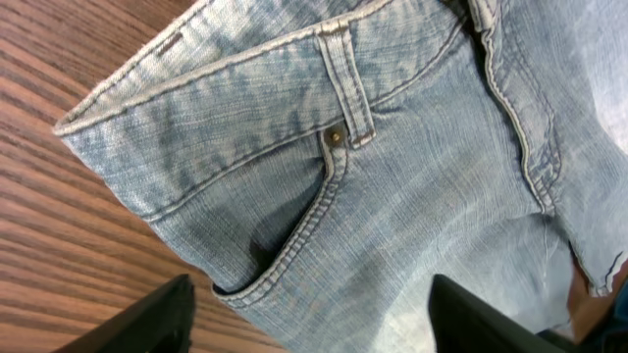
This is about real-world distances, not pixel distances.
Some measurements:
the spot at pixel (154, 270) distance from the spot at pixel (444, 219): 16.7 cm
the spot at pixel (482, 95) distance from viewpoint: 18.4 cm
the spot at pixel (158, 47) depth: 11.0 cm
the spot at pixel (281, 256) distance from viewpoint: 15.5 cm
